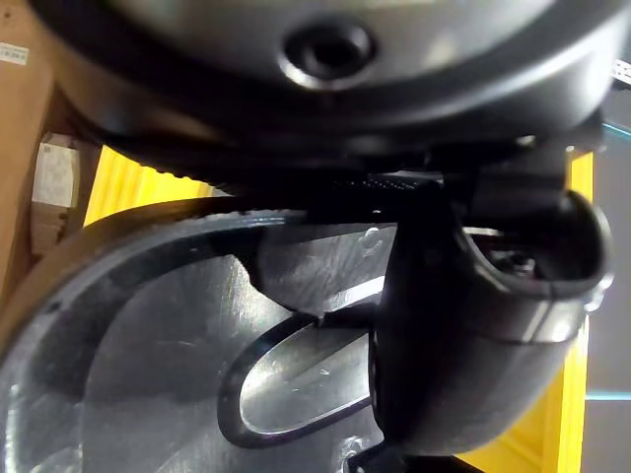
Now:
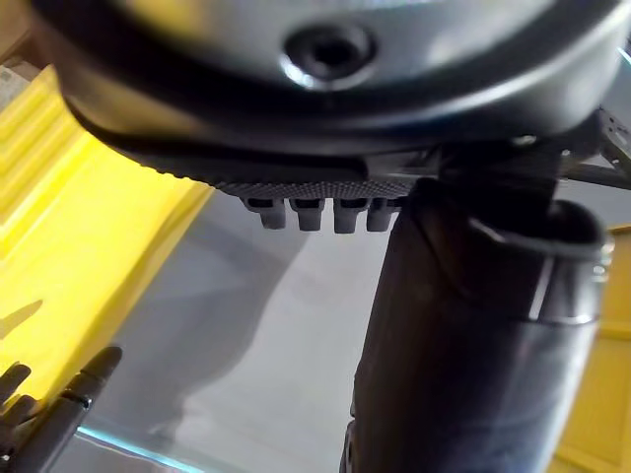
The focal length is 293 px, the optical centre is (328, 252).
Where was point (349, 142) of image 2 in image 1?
on the gripper
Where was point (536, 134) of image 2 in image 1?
on the gripper
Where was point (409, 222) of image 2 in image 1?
on the gripper
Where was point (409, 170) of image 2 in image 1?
on the gripper
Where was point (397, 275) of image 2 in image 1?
on the gripper
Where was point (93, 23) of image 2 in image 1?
on the gripper
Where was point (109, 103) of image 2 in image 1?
on the gripper
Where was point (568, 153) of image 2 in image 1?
on the gripper
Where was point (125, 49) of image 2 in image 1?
on the gripper
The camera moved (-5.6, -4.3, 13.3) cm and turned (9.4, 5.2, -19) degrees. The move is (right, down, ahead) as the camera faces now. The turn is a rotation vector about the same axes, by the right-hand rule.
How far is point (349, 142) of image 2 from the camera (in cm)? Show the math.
Same point in image 1: it moves with the camera, so can't triangulate
Depth: about 5.4 cm
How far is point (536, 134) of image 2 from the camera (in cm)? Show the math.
Same point in image 1: it moves with the camera, so can't triangulate
Depth: about 5.3 cm
